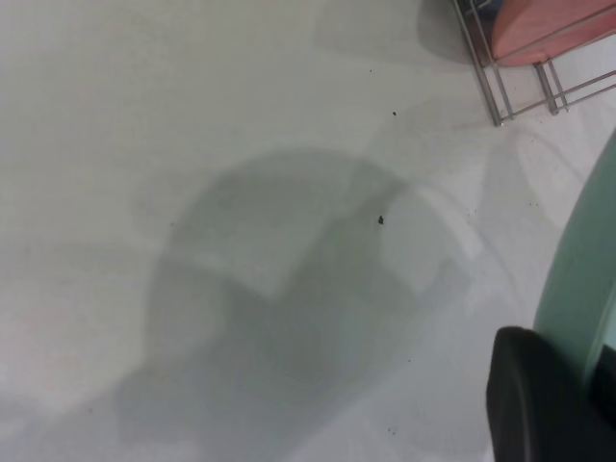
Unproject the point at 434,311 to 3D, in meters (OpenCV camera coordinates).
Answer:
(0.062, 0.038, 0.305)

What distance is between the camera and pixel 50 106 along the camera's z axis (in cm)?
19.8

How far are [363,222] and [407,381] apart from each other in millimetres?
79

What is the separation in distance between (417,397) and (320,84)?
0.159 m

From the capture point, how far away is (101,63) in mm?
214

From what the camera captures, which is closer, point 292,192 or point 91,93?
point 91,93

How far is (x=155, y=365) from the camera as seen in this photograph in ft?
0.669

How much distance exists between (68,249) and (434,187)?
202 mm

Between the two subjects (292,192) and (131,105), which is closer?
(131,105)

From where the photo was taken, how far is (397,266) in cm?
29.5

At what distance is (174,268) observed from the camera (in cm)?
21.5

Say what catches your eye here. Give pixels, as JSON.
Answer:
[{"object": "pink plate", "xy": [549, 29]}, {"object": "rack wires", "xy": [500, 87]}]

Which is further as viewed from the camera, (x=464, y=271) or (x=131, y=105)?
(x=464, y=271)

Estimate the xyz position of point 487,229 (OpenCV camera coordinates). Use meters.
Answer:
(0.103, -0.005, 0.352)

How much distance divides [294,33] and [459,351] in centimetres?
18.2

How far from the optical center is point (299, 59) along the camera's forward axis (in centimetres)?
28.0

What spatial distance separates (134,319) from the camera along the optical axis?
0.202 meters

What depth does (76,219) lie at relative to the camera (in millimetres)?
196
